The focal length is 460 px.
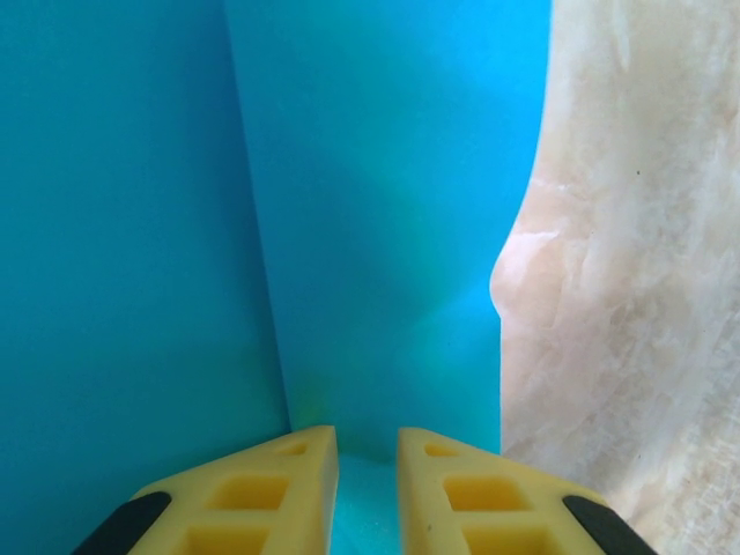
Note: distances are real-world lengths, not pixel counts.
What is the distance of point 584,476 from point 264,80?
176mm

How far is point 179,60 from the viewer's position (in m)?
0.061

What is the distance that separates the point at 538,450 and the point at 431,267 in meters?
0.087

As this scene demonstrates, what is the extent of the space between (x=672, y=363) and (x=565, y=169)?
128mm

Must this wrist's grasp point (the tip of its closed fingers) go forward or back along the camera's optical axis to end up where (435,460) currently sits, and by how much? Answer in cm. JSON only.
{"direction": "back", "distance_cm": 2.0}

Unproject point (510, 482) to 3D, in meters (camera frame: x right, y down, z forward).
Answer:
(0.022, 0.030, 0.068)

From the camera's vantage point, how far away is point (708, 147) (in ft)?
0.541

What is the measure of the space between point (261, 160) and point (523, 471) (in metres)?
0.063

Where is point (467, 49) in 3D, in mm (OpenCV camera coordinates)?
(20, -45, 87)

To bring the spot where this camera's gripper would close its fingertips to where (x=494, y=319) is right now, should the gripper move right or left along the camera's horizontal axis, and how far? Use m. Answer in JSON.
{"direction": "right", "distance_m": 0.031}

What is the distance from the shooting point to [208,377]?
7.3 cm

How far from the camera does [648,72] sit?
0.130m

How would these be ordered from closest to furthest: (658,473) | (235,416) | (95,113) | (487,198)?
(95,113) → (235,416) → (487,198) → (658,473)

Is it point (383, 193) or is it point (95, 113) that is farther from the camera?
point (383, 193)

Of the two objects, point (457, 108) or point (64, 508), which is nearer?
point (64, 508)

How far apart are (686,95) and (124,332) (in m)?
0.175

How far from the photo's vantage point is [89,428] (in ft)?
0.216

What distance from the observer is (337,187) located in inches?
3.08

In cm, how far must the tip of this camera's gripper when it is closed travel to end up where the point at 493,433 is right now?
4.4

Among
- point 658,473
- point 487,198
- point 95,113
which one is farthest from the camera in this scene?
point 658,473

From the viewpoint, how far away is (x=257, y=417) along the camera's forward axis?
0.262 ft

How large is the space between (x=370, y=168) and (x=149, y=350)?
4.7cm

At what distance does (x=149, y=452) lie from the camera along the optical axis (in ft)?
0.234

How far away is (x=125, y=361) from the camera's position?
2.59 inches

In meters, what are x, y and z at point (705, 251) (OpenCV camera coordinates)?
(0.142, -0.012, 0.187)

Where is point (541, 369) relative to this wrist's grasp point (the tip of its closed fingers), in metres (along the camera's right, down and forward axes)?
(0.052, -0.008, 0.041)

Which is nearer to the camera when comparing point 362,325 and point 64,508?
point 64,508
